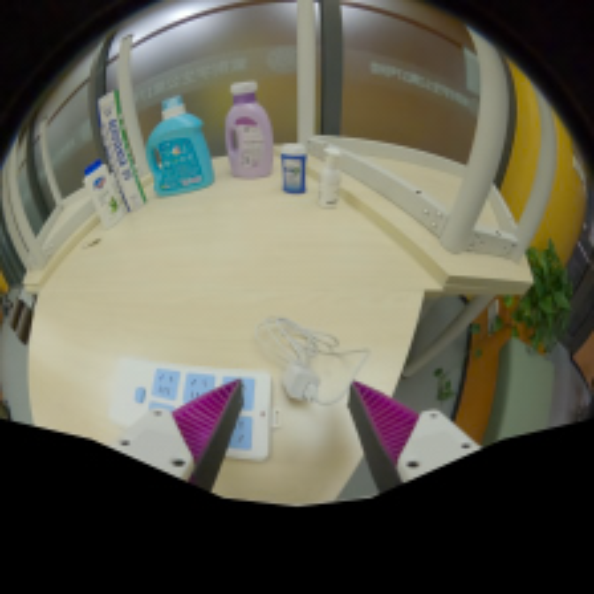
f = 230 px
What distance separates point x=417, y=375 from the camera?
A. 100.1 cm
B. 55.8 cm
A
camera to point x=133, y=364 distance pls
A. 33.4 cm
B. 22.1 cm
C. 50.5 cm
B
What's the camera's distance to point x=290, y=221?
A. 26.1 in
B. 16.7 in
B
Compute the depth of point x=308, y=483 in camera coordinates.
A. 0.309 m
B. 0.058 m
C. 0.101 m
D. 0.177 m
D
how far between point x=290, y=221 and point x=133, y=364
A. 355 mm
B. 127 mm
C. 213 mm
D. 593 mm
A
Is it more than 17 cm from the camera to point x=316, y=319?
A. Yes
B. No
A
